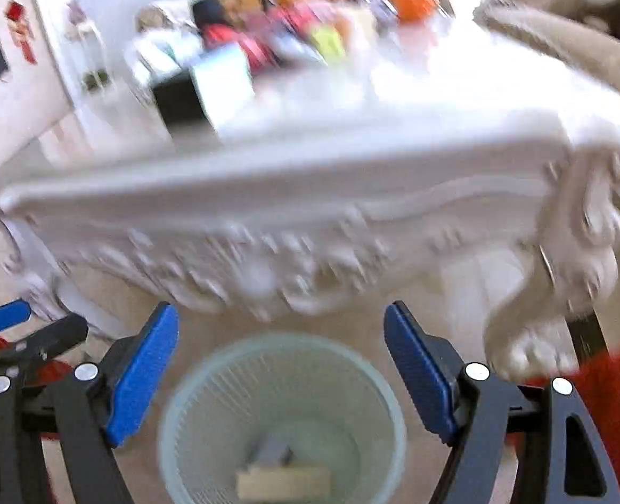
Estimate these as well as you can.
Operator: What's the distance from my viewpoint to the surface at <46, 280>?
Robot: about 35.6 cm
Operator: Find the distance between the small silvery box near <272, 451> and the camera.
Robot: about 44.4 cm
Operator: Tell me the distance between the carved white table near <331, 169> and the small silvery box near <272, 451>.
Robot: about 45.2 cm
